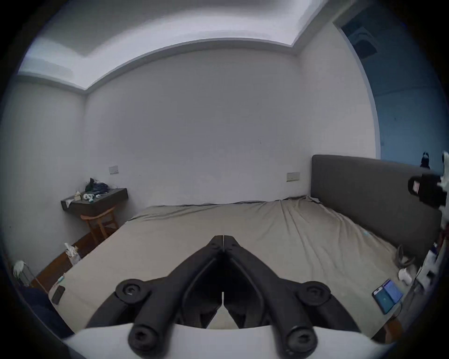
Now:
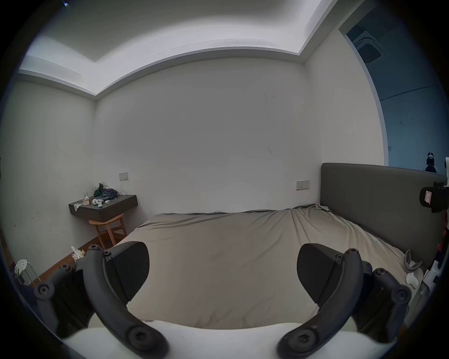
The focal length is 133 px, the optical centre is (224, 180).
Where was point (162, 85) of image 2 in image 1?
[152, 77]
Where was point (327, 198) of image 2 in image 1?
[318, 190]
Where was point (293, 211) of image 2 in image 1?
[283, 202]
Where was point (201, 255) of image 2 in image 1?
[190, 246]
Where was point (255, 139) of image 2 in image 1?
[245, 130]
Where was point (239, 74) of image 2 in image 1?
[230, 65]
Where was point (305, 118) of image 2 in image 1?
[297, 110]
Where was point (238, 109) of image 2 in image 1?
[228, 100]
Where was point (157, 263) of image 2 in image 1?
[147, 256]
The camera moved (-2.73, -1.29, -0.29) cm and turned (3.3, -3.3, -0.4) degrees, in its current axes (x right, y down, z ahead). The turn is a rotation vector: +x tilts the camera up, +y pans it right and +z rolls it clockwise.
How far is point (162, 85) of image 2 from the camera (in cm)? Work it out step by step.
Same point in image 1: (152, 77)
Lens distortion: too large to triangulate
Depth by eye ≈ 125.3 cm
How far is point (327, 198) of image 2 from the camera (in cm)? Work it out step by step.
Same point in image 1: (318, 190)
Lens distortion: too large to triangulate
Depth by eye ≈ 116.9 cm
